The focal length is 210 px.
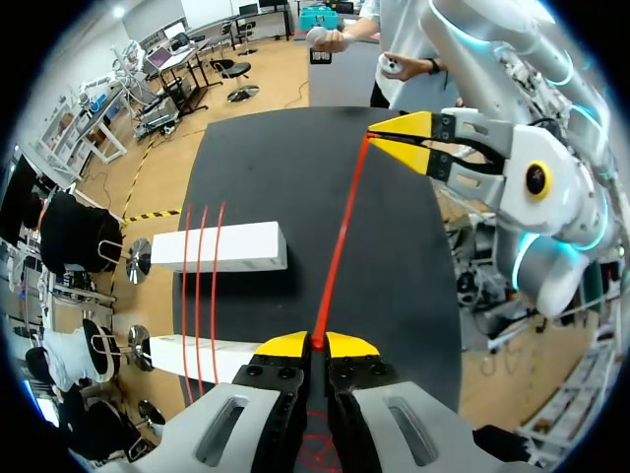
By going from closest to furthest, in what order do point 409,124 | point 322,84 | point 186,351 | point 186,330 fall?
point 409,124 → point 186,351 → point 186,330 → point 322,84

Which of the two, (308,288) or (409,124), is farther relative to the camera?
(308,288)

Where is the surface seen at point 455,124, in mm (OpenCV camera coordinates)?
(102, -90, 114)

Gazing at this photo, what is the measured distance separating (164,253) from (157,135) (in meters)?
2.493

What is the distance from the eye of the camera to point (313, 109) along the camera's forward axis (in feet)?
1.956

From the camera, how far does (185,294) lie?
41.1cm

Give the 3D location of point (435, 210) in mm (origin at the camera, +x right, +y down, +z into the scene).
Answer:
(305, -87, 485)

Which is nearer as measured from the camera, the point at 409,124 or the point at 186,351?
the point at 409,124

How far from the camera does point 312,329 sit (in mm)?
398

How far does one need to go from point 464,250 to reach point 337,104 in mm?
1443

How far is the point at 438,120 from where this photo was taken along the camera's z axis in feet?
0.381

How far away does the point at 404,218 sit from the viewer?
1.558ft

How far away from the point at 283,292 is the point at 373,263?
0.662 feet

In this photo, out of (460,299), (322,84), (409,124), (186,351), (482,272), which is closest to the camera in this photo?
(409,124)

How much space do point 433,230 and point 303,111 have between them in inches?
21.29

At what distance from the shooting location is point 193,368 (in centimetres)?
26.5

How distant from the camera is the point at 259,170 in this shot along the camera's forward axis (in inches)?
20.21

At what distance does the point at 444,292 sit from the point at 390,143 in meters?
0.420

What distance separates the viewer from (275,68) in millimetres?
2022

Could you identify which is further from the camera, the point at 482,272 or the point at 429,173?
the point at 482,272

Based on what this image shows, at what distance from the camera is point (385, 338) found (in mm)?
391

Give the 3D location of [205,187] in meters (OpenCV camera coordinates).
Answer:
(-0.315, -0.154, 0.500)

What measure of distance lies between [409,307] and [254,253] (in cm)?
33.5
